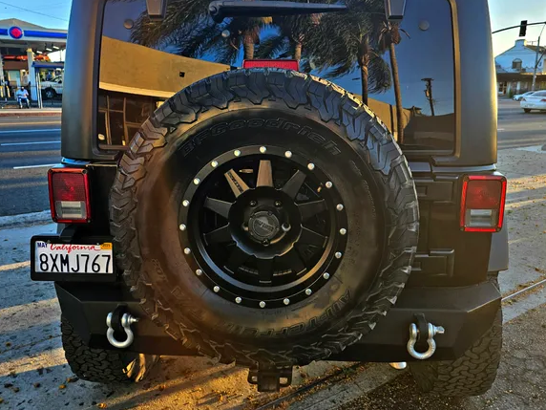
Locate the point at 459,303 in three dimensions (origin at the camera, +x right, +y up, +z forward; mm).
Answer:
(812, -427, 1976)

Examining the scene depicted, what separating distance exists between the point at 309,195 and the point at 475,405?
1.65 meters

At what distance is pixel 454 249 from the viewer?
2.05 meters

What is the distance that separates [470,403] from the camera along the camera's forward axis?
8.35ft

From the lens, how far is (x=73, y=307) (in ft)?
6.88

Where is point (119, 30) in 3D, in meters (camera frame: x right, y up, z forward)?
(-0.70, 0.79, 2.05)

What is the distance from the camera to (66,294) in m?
2.11

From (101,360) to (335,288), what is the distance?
145 cm

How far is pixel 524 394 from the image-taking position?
2.63 meters

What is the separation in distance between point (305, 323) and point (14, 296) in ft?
9.54

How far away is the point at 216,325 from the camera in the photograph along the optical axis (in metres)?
1.81

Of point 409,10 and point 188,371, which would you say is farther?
point 188,371

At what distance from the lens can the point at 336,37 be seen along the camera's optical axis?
2.02m

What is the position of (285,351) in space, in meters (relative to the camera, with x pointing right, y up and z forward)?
(0.05, -0.58, 1.83)

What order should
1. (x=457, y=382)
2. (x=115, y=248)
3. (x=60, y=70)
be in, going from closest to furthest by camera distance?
(x=115, y=248) < (x=457, y=382) < (x=60, y=70)

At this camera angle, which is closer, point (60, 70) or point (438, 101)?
point (438, 101)

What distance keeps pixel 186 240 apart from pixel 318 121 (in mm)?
682

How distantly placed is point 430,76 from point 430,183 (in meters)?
0.47

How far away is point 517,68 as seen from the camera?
7429 centimetres

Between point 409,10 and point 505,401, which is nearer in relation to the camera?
point 409,10

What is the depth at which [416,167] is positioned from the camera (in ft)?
6.54

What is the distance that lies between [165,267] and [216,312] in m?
0.27

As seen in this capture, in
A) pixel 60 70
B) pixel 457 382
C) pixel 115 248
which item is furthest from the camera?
pixel 60 70
